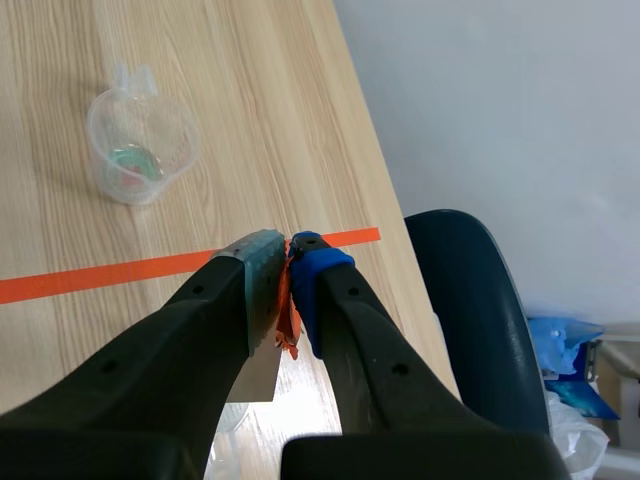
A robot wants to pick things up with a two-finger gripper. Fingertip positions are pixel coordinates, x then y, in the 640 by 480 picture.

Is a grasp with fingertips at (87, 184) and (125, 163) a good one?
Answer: Yes

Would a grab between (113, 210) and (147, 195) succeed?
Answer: No

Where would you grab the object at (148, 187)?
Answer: [[76, 116], [119, 133]]

